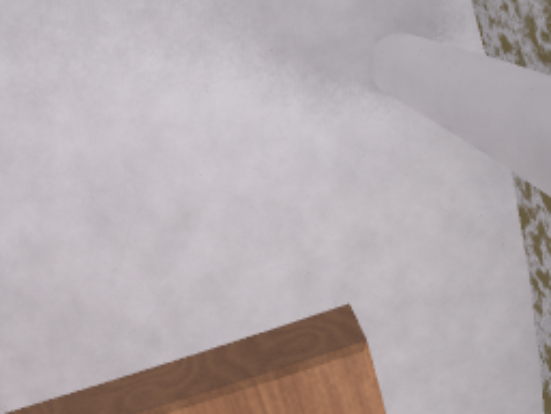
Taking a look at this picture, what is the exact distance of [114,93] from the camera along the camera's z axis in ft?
3.088

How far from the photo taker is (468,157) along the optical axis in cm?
103.1

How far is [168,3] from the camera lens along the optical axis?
0.914 meters

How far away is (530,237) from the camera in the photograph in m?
1.046

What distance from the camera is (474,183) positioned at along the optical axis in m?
1.045

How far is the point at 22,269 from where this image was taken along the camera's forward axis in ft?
3.281

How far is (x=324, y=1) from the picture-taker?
3.079 ft

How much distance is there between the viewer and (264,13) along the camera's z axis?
934 mm
